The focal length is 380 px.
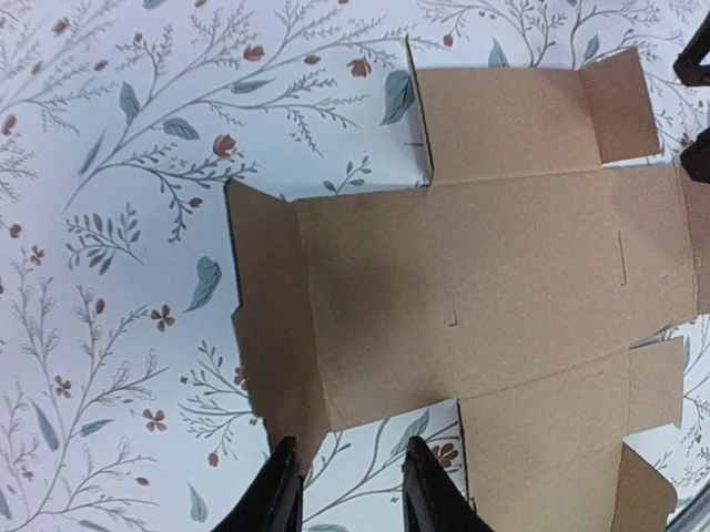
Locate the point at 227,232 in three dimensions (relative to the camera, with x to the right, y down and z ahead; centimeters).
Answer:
(-5.7, -1.3, 16.8)

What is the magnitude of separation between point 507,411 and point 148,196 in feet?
0.686

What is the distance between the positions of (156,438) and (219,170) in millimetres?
140

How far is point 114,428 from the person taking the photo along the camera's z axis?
0.162m

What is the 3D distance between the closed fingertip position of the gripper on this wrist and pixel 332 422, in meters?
0.078

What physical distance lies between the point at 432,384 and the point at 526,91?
159 mm

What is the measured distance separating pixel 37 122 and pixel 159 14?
100 mm

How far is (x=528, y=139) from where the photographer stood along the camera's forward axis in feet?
0.573

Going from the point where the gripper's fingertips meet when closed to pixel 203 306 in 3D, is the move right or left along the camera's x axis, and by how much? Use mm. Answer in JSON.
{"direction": "left", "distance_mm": 70}

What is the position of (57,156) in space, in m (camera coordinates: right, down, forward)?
(-0.169, -0.059, 0.166)

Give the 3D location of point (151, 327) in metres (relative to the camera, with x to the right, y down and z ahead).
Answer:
(-0.098, 0.033, 0.165)

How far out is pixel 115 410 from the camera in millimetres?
162

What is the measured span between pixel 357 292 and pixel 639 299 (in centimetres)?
16.3

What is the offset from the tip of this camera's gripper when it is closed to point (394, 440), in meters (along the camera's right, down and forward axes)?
(0.020, 0.034, 0.075)

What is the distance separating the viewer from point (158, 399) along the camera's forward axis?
6.45 inches

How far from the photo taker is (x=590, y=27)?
0.594 ft

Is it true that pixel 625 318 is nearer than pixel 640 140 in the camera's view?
No

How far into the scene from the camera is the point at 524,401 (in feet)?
0.557

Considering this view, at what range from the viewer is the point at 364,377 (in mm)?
168

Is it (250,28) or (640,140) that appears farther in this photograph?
(250,28)

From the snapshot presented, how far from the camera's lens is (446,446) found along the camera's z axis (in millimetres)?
168

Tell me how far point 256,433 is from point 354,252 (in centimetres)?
9.9

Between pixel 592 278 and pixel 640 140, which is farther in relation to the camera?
pixel 592 278

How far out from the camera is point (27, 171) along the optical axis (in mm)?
165

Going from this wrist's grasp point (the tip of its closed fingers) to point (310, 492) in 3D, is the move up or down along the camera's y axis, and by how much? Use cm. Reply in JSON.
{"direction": "down", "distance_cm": 6.4}
